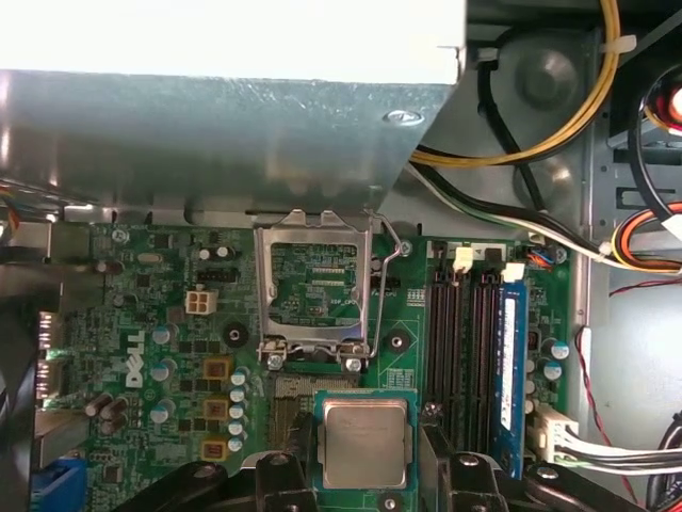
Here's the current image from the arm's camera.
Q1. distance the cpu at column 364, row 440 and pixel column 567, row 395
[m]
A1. 0.110

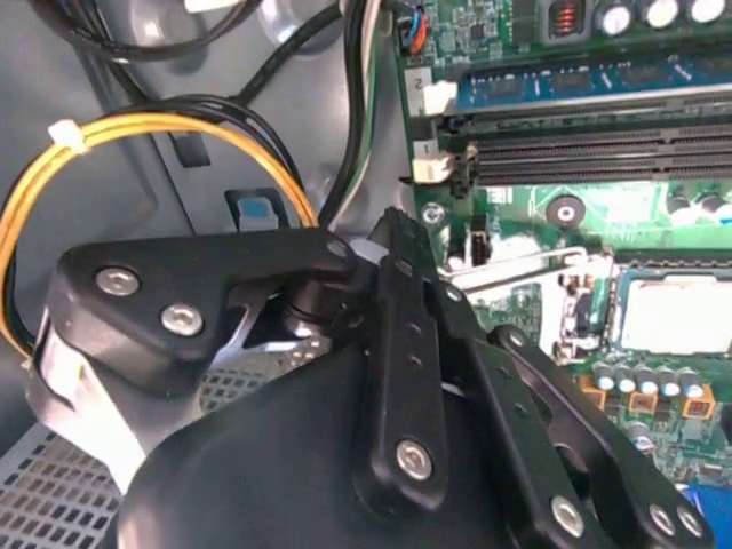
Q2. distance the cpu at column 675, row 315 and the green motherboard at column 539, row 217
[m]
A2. 0.056

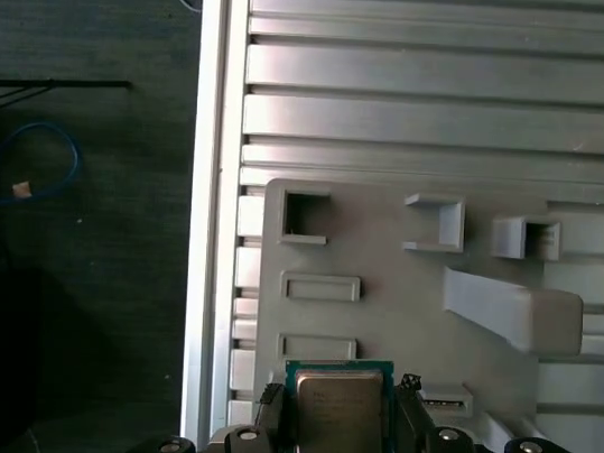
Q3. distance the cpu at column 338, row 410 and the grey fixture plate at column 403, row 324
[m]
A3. 0.201

